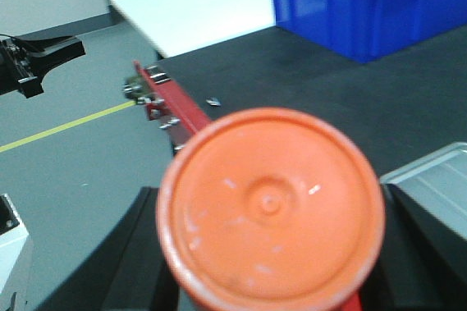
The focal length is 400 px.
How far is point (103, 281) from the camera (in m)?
0.078
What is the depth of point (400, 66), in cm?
74.7
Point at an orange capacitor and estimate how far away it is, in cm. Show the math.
Position in the image: (271, 210)
Edges: (157, 210), (383, 210)
Span in the image = 383 - 157 = 226 px
Physical span: about 4.9 cm
Depth = focal length * physical span / span in the image = 400 * 4.9 / 226 = 8.7 cm
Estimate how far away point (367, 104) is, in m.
0.649
